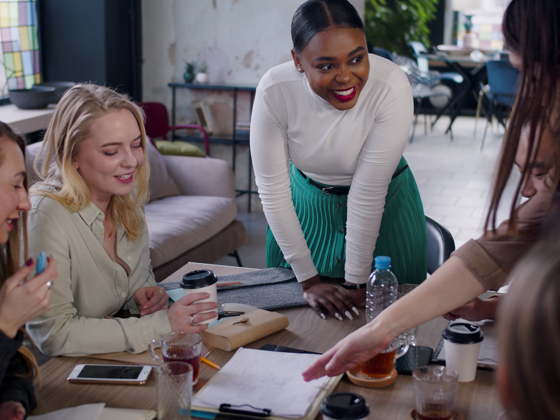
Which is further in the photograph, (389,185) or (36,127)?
(36,127)

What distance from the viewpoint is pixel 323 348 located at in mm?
1315

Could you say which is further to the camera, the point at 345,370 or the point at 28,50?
the point at 28,50

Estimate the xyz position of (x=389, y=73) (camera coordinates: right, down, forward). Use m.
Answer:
(0.30, -0.37, 1.64)

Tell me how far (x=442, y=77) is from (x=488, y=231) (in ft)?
25.9

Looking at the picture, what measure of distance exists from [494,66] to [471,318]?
19.6 ft

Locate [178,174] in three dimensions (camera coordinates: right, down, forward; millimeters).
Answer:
(-656, -231, 3875)

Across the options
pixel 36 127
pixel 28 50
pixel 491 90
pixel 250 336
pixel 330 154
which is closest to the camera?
pixel 250 336

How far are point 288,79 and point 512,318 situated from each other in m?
1.21

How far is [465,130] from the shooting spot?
873cm

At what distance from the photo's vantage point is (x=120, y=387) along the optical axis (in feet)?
3.74

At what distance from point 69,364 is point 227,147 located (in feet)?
12.6

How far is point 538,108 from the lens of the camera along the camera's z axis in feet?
3.06

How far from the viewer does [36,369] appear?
1120 mm

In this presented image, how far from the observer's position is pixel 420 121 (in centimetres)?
962

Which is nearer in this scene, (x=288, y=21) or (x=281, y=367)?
(x=281, y=367)

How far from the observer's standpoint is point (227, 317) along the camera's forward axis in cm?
145

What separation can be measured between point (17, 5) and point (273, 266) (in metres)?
3.43

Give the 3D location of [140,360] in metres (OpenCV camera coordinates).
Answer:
(-0.30, 0.32, 1.26)

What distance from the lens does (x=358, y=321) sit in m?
1.46

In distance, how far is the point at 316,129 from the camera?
1694 millimetres

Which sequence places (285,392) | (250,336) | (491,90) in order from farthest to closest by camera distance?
(491,90)
(250,336)
(285,392)

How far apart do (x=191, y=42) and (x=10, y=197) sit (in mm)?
4000
